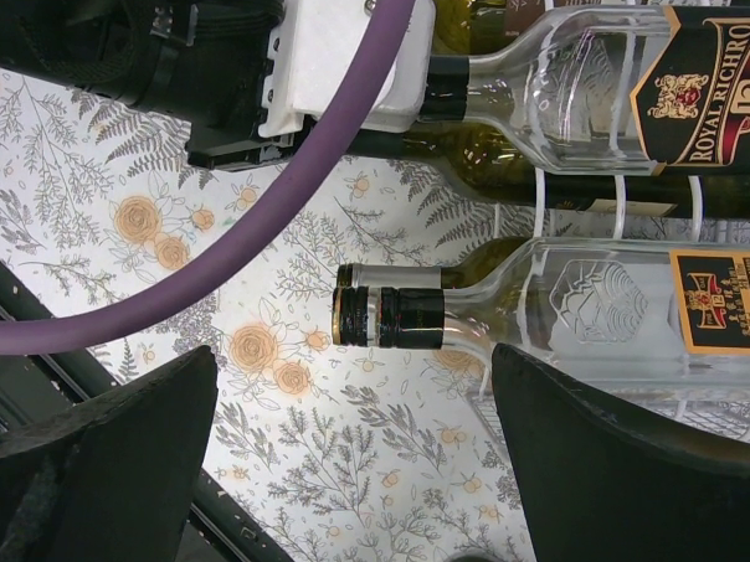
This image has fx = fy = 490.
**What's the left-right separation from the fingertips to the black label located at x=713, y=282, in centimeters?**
14.9 centimeters right

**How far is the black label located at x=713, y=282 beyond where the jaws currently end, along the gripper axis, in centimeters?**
about 5.0 centimeters

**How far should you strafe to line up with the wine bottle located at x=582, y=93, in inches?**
3.6 inches right

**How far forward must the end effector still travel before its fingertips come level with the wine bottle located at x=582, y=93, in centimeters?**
about 10.4 centimeters

